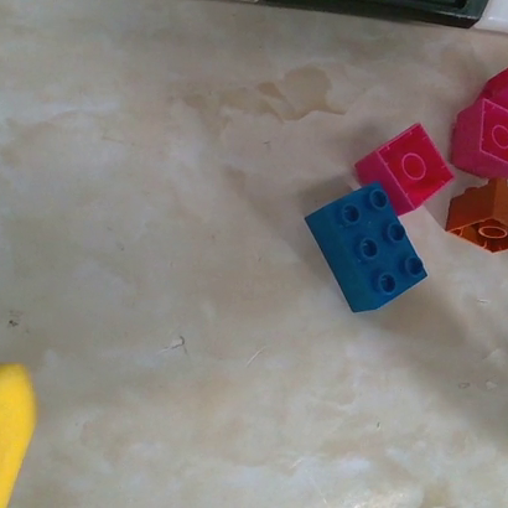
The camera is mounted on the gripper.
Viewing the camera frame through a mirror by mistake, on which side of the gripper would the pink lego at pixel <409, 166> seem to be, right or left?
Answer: Left.
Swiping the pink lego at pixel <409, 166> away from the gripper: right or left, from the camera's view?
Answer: Right.
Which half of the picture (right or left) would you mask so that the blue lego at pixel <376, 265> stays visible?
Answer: Left.
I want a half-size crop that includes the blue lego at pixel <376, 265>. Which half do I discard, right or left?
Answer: Left.
